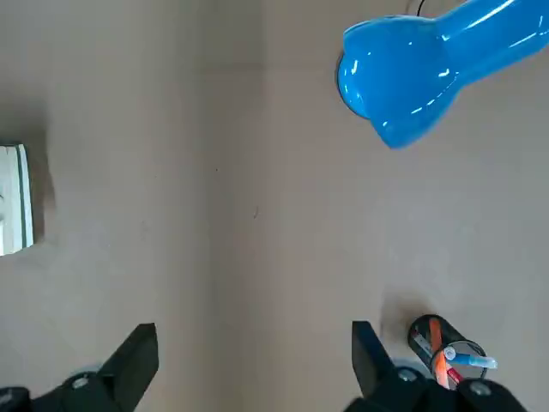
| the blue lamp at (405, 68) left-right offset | Right by 3.9 in. |
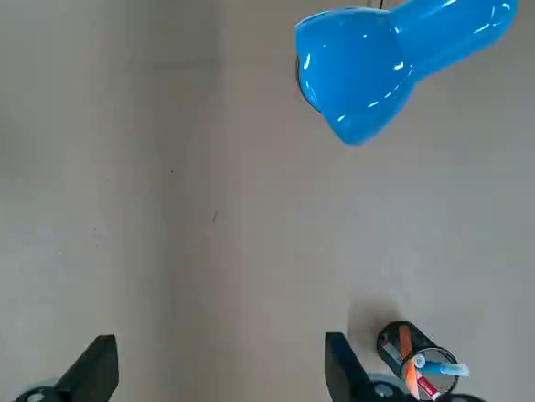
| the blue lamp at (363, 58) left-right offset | Right by 3.5 in. |
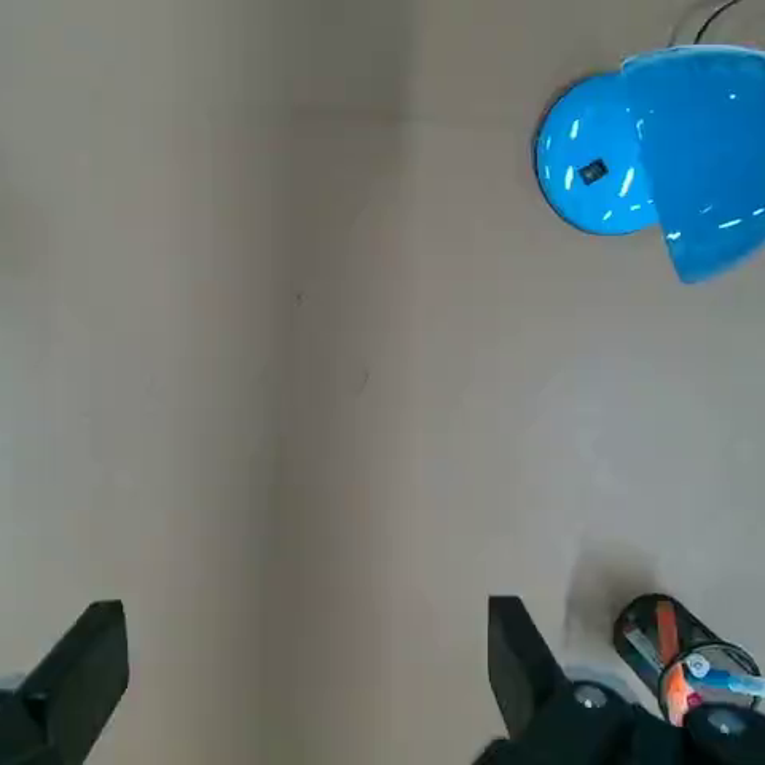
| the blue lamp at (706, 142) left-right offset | Right by 6.0 in. |
